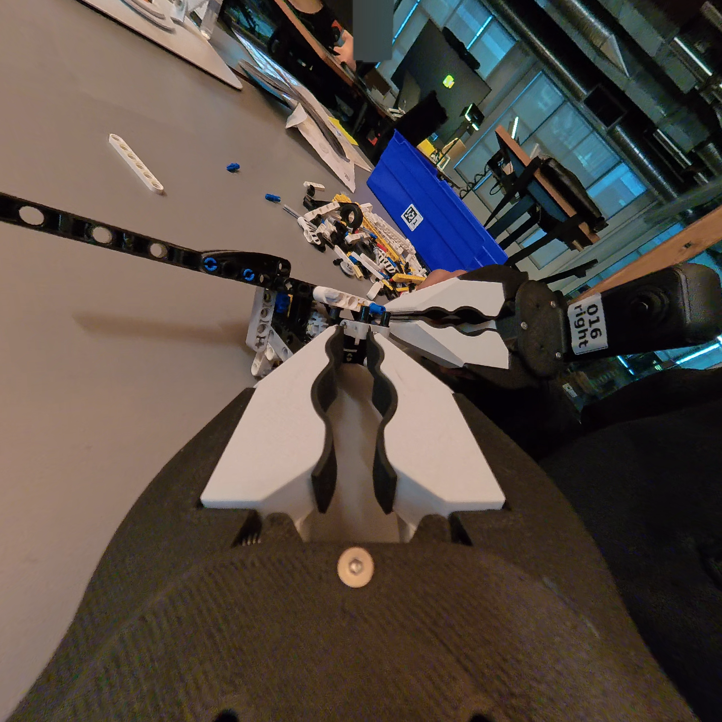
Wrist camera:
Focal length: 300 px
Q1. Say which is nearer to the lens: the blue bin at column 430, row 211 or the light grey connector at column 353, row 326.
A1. Should be the light grey connector.

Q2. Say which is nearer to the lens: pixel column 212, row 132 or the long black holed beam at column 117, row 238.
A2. Should be the long black holed beam at column 117, row 238.

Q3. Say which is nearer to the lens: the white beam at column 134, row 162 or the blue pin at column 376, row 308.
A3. Should be the blue pin.

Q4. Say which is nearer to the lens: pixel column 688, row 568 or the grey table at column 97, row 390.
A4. Should be the grey table at column 97, row 390.

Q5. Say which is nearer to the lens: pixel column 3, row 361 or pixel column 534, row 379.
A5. Should be pixel column 3, row 361.

